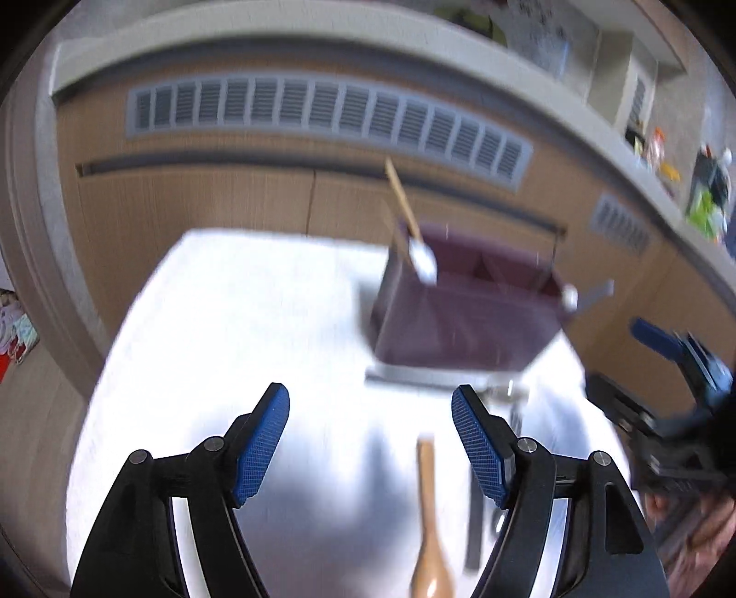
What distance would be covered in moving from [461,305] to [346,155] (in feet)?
0.810

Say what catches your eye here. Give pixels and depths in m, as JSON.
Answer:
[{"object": "white table", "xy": [221, 322], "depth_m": 0.240}, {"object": "wooden spoon", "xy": [430, 520], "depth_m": 0.152}, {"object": "wooden-handled utensil", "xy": [405, 207], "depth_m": 0.227}, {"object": "maroon caddy", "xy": [460, 318], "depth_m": 0.209}]

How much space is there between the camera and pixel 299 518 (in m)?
0.140

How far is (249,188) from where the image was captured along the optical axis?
0.334m

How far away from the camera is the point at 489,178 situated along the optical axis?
1.145 ft

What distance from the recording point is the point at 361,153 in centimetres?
32.0

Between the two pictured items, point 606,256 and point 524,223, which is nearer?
point 524,223

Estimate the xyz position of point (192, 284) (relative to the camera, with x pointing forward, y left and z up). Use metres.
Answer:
(0.263, 0.191, 0.028)

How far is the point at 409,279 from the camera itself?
191 mm

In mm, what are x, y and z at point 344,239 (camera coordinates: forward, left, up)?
(404, 35, 105)

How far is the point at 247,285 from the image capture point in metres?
0.285

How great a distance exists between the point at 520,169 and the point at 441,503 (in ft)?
1.398

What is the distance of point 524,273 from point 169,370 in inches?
13.98

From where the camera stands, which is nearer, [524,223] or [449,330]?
[449,330]

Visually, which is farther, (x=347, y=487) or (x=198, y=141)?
(x=198, y=141)

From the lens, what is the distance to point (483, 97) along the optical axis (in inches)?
10.59

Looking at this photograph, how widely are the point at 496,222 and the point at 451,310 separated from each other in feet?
0.919

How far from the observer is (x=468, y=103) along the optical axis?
276 mm
